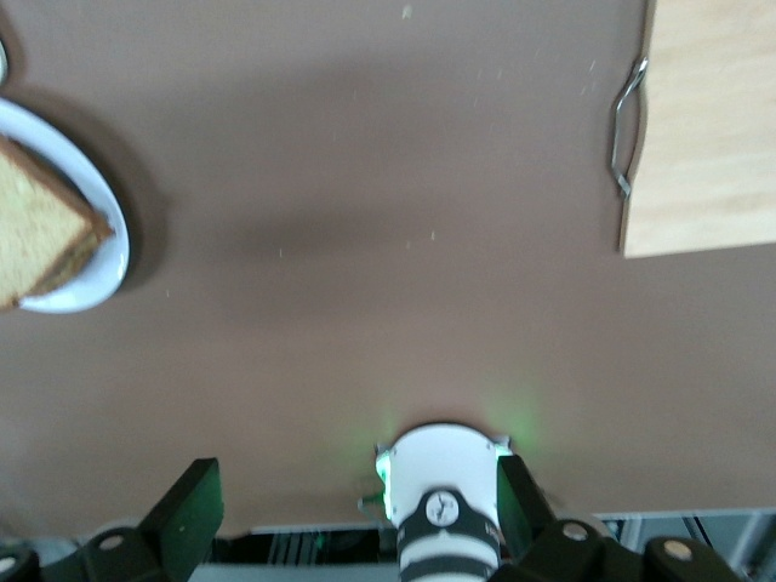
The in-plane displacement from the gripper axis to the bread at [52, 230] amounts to 28.3 cm left and 8.5 cm up.
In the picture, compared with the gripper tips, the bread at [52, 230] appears higher.
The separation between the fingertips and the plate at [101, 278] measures 42.9 cm.
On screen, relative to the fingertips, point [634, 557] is lower.
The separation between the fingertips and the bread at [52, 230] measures 39.1 cm.
